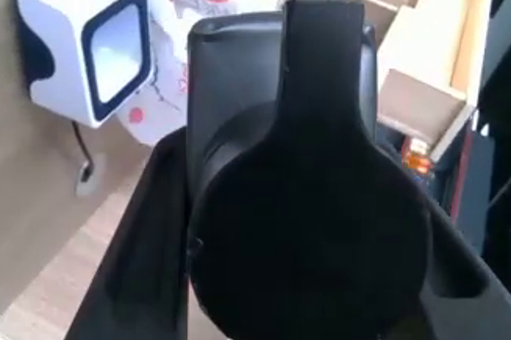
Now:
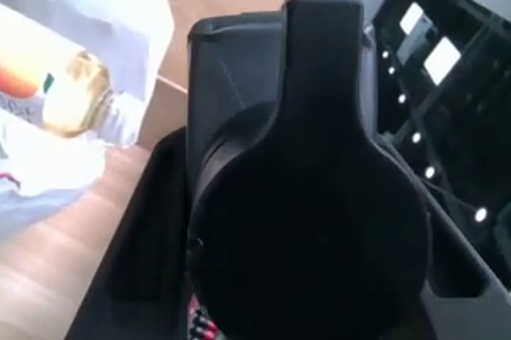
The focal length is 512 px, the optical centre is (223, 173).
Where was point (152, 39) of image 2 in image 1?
out of view
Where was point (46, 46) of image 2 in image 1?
out of view
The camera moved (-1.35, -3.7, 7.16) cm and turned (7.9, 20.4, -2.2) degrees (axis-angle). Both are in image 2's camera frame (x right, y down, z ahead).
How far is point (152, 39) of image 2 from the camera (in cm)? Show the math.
Same point in image 1: out of view, so can't triangulate
Estimated depth ~ 52.0 cm
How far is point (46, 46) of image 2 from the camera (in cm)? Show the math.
Same point in image 1: out of view, so can't triangulate
Estimated depth ~ 34.7 cm
